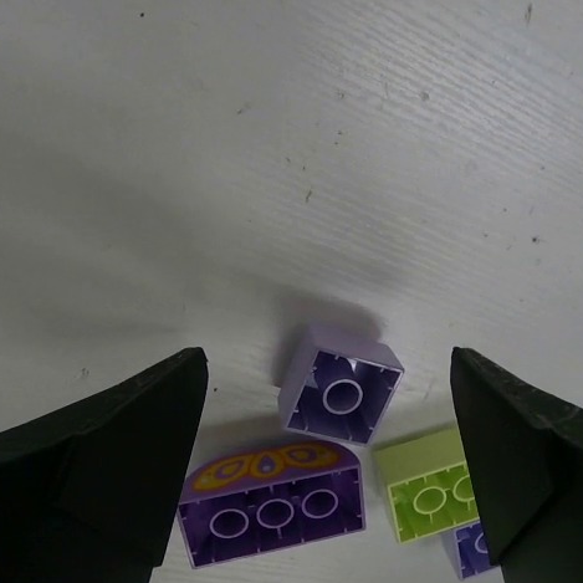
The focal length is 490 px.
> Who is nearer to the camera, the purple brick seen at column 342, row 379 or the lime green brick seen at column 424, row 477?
the purple brick
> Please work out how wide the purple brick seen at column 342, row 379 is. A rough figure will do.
3 centimetres
